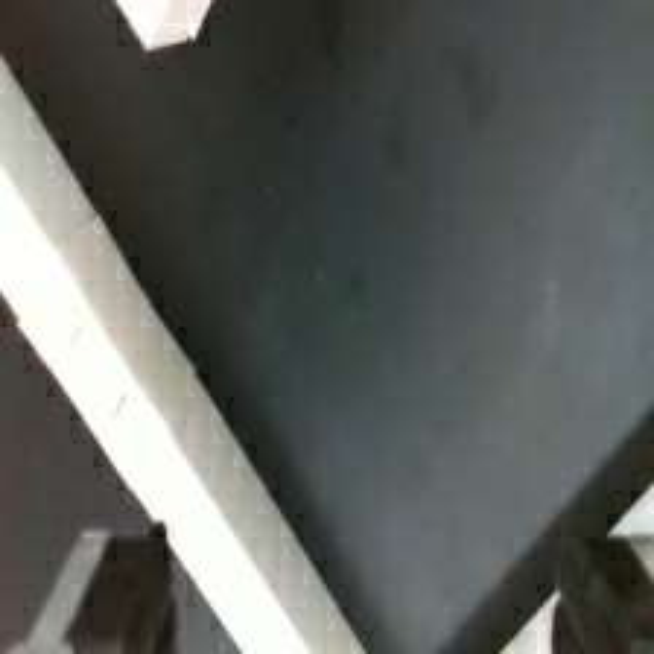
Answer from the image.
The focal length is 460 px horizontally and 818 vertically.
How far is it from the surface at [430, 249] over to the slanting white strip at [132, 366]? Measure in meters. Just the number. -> 0.115
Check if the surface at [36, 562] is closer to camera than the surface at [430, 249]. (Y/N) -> N
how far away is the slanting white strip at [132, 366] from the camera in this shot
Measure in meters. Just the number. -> 0.167
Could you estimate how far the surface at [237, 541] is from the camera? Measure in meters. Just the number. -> 0.177
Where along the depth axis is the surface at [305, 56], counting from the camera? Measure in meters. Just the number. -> 0.169
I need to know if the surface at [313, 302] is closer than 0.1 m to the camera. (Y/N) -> N
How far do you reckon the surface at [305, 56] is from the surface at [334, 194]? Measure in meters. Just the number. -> 0.030
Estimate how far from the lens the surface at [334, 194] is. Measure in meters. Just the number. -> 0.178
